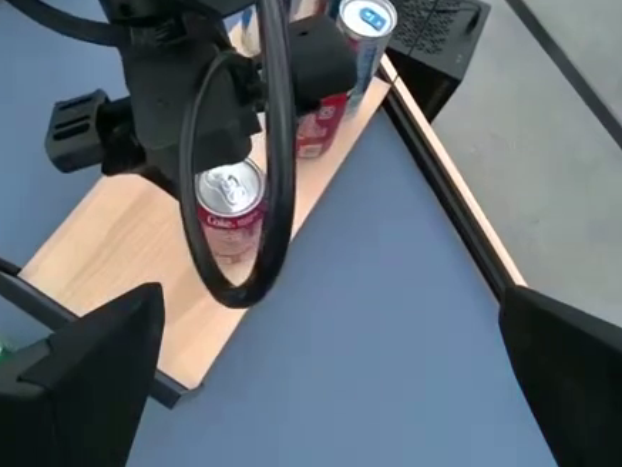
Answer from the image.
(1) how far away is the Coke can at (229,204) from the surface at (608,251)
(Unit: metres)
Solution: about 1.570 metres
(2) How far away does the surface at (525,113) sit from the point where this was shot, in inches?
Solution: about 66.5 inches
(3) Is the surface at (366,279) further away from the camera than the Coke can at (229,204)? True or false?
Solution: true
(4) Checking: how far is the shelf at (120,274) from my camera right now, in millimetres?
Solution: about 423 millimetres
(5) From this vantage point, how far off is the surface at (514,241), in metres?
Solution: about 1.488 metres
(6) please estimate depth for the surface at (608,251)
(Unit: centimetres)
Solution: about 152.8 centimetres
